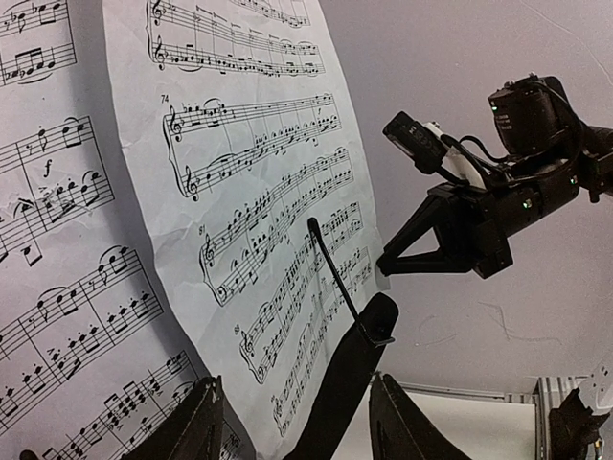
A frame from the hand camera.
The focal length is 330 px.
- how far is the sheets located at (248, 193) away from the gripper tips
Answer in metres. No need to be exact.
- roughly 0.09 metres
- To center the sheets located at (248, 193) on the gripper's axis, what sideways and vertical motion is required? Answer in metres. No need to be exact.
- 0.02 metres left and 0.04 metres up
